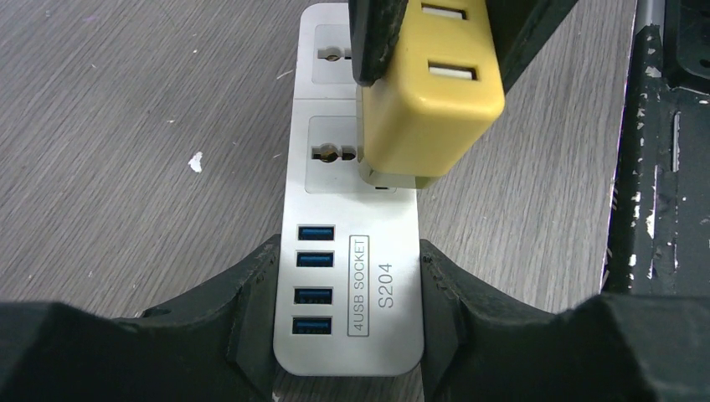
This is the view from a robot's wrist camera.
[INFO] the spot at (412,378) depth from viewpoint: 139 millimetres
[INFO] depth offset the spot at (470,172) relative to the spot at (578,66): -29 millimetres
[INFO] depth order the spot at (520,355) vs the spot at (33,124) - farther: the spot at (33,124)
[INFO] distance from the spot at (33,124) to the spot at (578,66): 285 millimetres
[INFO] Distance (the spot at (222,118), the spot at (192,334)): 137 millimetres
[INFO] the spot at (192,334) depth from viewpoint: 63 millimetres
